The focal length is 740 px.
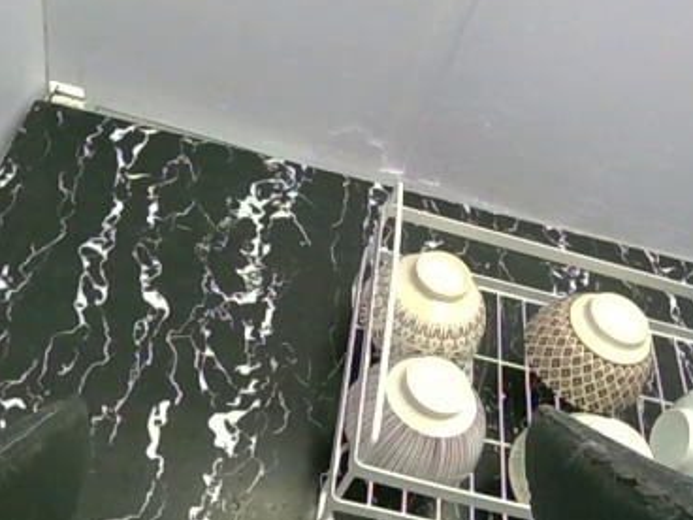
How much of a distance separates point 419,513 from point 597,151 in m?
0.451

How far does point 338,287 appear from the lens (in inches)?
27.88

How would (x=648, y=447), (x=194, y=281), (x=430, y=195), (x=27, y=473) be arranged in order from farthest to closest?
(x=430, y=195)
(x=194, y=281)
(x=648, y=447)
(x=27, y=473)

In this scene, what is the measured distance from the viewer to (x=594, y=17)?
2.364 feet

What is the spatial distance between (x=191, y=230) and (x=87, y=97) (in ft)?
0.734

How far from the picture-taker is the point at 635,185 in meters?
0.839

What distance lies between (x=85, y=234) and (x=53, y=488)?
578 mm

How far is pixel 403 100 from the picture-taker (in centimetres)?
78.9

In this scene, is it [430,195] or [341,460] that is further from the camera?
[430,195]

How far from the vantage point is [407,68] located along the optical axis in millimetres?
765

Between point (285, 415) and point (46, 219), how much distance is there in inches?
11.29

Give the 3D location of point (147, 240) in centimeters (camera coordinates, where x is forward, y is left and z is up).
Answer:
(68.4, 18.5, 1.8)

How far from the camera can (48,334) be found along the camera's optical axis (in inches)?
23.03

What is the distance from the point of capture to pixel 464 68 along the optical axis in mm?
761

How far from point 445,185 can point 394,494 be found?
15.60 inches

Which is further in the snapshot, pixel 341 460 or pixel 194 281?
pixel 194 281

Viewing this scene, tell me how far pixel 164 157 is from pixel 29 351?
27.3cm

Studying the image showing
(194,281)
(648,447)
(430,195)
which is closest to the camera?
(648,447)

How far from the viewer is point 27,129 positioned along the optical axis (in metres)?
0.740

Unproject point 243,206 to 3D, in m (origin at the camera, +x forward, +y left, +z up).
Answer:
(0.750, 0.104, 0.053)

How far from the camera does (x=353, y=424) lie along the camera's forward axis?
0.534 metres

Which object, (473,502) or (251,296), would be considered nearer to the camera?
(473,502)

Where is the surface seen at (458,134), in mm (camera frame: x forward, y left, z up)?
(811, -119, 132)
